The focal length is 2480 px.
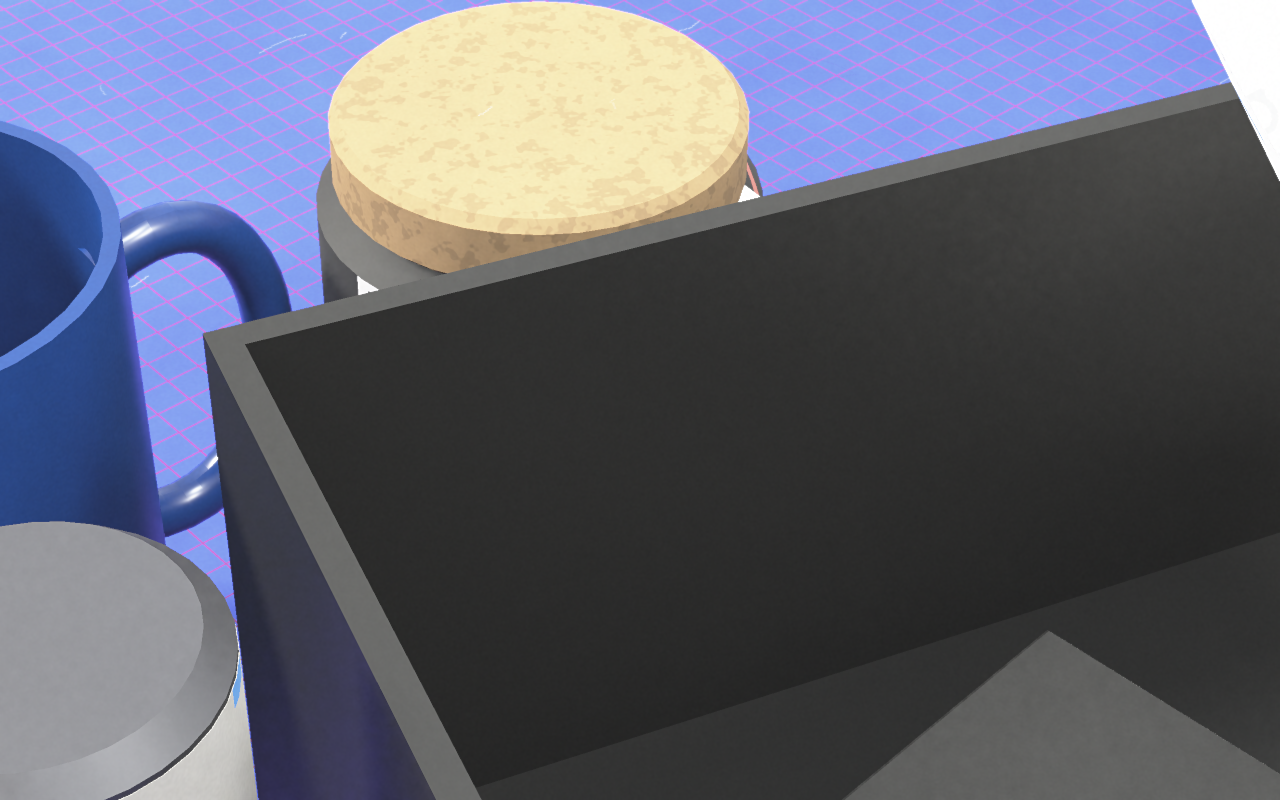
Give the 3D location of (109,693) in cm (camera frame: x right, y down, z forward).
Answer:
(-6.5, 3.6, 30.6)

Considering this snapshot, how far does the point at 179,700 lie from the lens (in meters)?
0.306

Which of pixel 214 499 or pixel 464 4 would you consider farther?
pixel 464 4

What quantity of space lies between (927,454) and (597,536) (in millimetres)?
68

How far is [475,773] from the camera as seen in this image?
0.466 metres

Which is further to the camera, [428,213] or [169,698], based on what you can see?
[428,213]

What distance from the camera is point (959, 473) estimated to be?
473 mm

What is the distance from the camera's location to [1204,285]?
1.541 feet

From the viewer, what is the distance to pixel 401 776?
1.078ft

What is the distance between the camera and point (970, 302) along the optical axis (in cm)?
44.6

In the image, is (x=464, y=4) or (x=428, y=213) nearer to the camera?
(x=428, y=213)

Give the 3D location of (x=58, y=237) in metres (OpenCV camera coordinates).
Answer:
(-0.106, -0.030, 0.453)

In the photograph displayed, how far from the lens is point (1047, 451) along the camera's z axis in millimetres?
480

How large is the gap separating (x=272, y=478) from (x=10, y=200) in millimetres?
122

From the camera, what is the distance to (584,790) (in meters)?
0.469

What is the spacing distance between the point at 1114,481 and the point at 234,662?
23.1 cm

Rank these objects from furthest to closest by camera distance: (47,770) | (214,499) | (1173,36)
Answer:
(1173,36) > (214,499) > (47,770)

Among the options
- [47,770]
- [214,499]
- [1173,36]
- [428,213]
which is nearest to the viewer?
[47,770]

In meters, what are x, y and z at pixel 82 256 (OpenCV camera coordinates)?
(-0.101, -0.026, 0.450)

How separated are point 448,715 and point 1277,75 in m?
0.242

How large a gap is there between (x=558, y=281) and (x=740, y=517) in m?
0.073

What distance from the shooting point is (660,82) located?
46.9 centimetres

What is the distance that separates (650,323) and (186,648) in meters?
0.127
